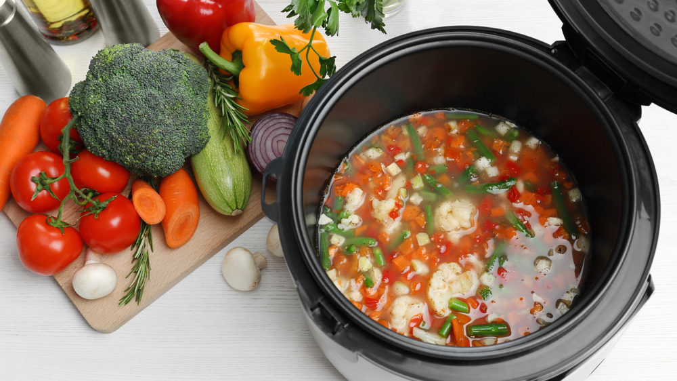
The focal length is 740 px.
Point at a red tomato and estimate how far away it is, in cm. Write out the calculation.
Position in the image: (46, 245)
Endpoints: (16, 234), (78, 255)
Apparent span = √((78 − 16)² + (255 − 234)²) = 65 px
Real span ≈ 6.2 cm
Depth = focal length × real span ÷ apparent span = 740 × 6.2 ÷ 65 = 70.6 cm
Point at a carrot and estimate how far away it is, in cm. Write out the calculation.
Position in the image: (179, 207)
Endpoints: (179, 169), (179, 245)
Apparent span = 245 − 169 = 76 px
Real span ≈ 7.4 cm
Depth = focal length × real span ÷ apparent span = 740 × 7.4 ÷ 76 = 72.1 cm
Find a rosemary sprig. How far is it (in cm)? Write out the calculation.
Position in the image: (139, 260)
Endpoints: (137, 304), (151, 179)
Apparent span = √((151 − 137)² + (304 − 179)²) = 126 px
Real span ≈ 12.1 cm
Depth = focal length × real span ÷ apparent span = 740 × 12.1 ÷ 126 = 71.1 cm
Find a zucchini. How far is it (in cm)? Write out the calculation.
Position in the image: (221, 168)
Endpoints: (209, 89), (231, 214)
Apparent span = √((231 − 209)² + (214 − 89)²) = 127 px
Real span ≈ 12.4 cm
Depth = focal length × real span ÷ apparent span = 740 × 12.4 ÷ 127 = 72.3 cm
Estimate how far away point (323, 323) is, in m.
0.56
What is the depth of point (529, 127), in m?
0.71
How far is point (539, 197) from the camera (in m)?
0.68
